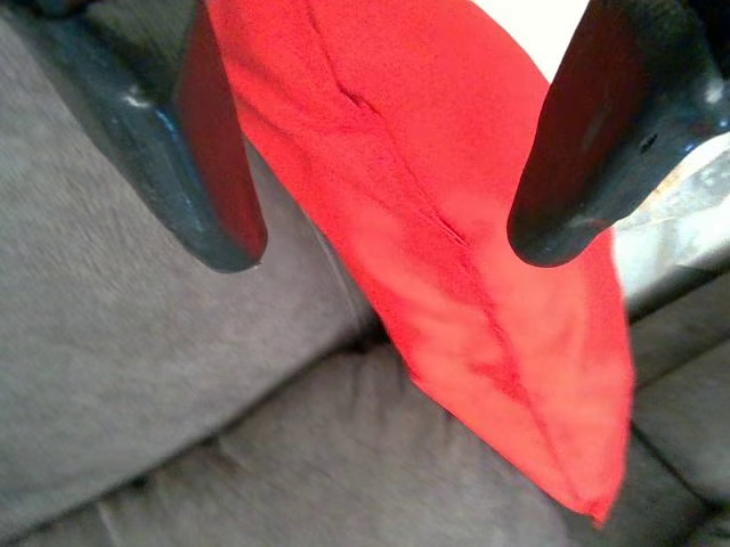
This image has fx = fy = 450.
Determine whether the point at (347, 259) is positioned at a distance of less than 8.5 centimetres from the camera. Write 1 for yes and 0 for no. 0
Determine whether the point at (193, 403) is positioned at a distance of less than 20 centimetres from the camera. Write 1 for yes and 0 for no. 0
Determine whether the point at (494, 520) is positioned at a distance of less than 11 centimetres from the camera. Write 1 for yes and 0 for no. 0
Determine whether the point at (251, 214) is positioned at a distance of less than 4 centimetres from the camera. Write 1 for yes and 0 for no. 0
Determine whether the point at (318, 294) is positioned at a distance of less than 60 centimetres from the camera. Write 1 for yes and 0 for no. 1
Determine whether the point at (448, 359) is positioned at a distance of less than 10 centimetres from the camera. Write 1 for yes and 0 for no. 0
